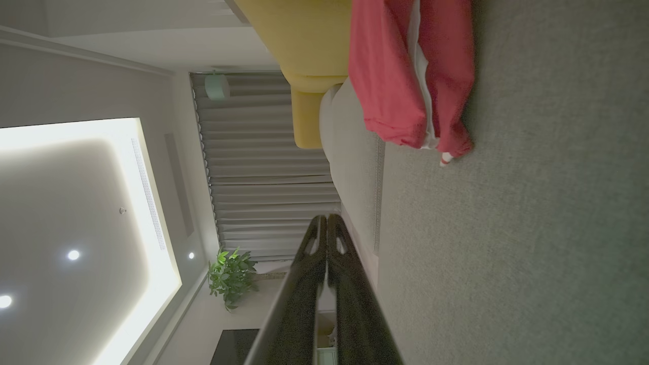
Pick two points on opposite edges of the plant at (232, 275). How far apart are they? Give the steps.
Real size ~ 72.8 cm
Opposite edges: (210, 294), (252, 260)
Size in pixels = sqrt((252 - 210)**2 + (294 - 260)**2) = 54 px
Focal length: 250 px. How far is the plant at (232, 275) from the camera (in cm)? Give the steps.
Distance from the camera = focal length * real size / size in pixels = 250 * 72.8 / 54 = 337.0 cm
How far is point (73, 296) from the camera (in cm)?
205.8
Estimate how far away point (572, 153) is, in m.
0.104
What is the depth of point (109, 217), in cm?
247.9
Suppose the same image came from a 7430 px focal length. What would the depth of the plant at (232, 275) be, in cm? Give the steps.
Distance from the camera = focal length * real size / size in pixels = 7430 * 72.8 / 54 = 10016.7 cm
